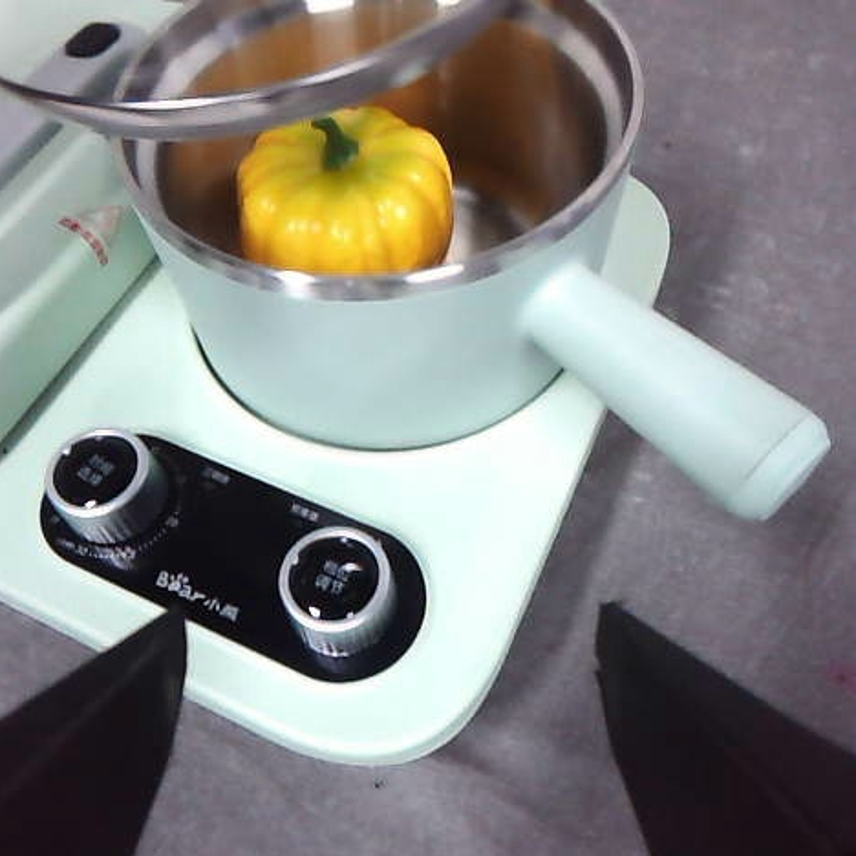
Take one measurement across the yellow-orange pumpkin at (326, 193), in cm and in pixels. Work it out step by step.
Actual size ~ 7.6 cm
Opposite edges: (237, 200), (453, 184)
Apparent size = sqrt((453 - 237)**2 + (200 - 184)**2) = 217 px
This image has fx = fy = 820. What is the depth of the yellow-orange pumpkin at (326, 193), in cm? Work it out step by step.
Depth = focal length * actual size / apparent size = 820 * 7.6 / 217 = 28.7 cm
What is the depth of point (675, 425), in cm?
21.1
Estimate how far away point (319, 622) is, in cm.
23.4
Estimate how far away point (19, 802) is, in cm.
7.8
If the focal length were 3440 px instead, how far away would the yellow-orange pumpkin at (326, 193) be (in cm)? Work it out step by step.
Depth = focal length * actual size / apparent size = 3440 * 7.6 / 217 = 120.5 cm
